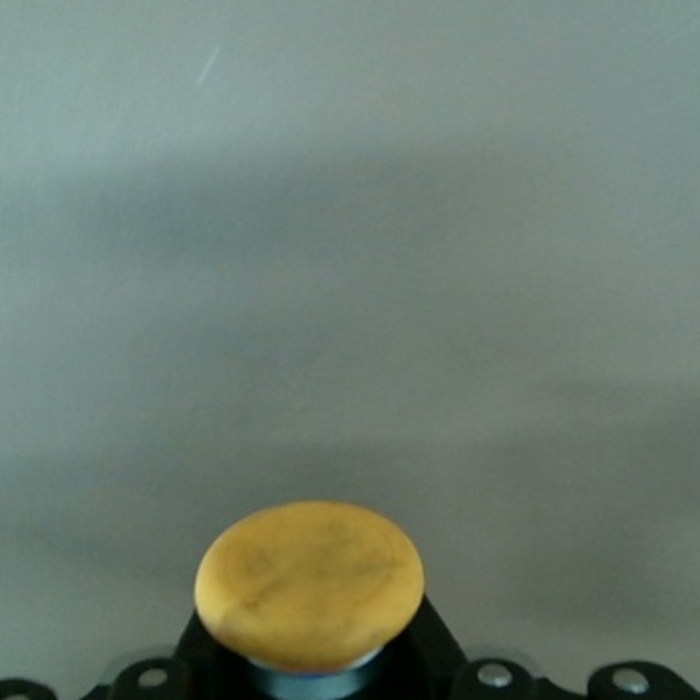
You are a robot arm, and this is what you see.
Operator: What width must the gripper clear to close on the round orange cap (centimetres)?
Robot: It measures about 4.0 cm.
Operator: how far away is the round orange cap from the camera in this shot
Answer in centimetres.
Robot: Looks like 13.2 cm.
